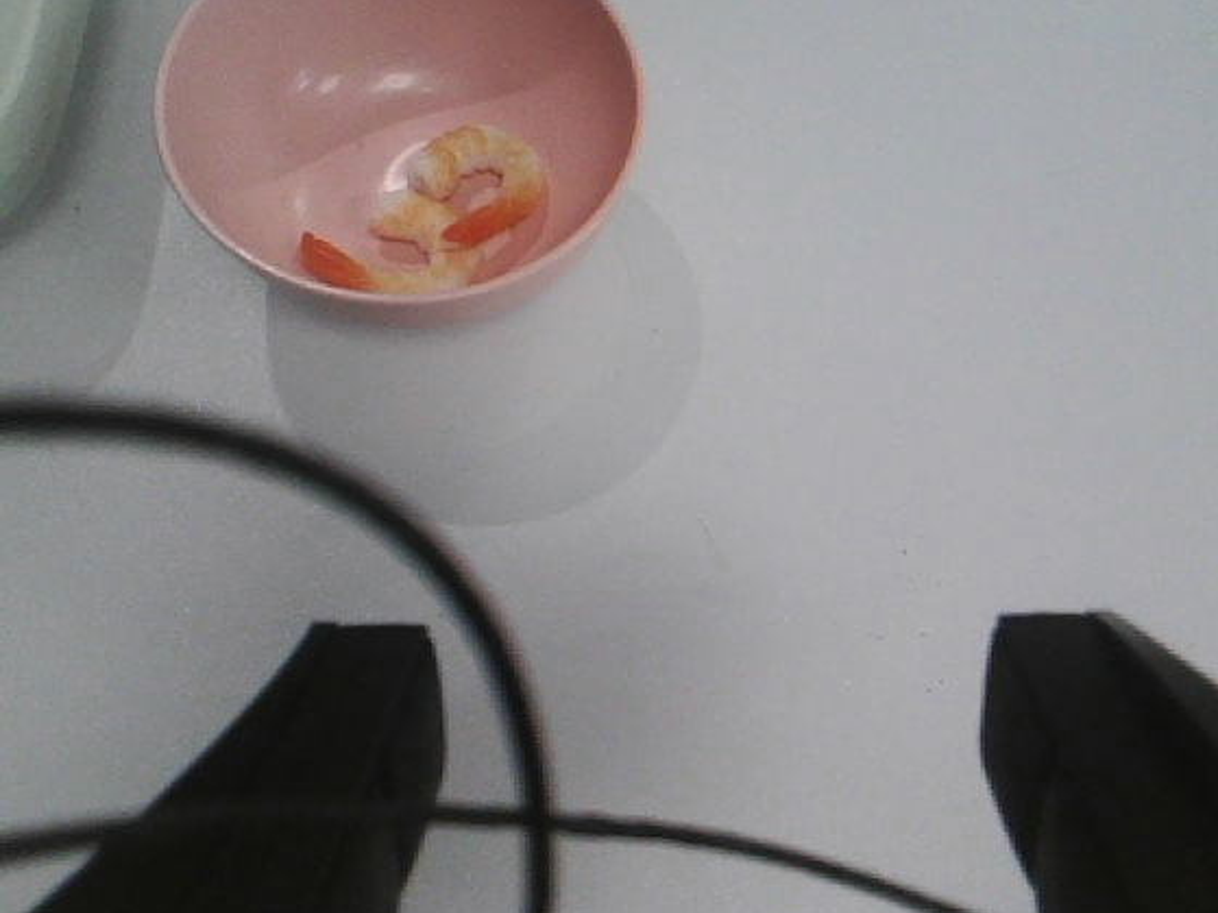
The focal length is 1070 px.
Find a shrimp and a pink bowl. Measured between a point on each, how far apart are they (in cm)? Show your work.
Shrimp: at (476, 149), depth ≈ 35.3 cm
Pink bowl: at (364, 35), depth ≈ 34.6 cm
Difference across the image ≈ 4.8 cm
Depth difference = 35.3 − 34.6 = 0.7 cm
Straight-line distance = √(difference across the image² + depth difference²) = √(4.8² + 0.7²) = 4.9 cm
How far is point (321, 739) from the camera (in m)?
0.099
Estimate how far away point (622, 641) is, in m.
0.312
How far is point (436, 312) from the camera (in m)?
0.295
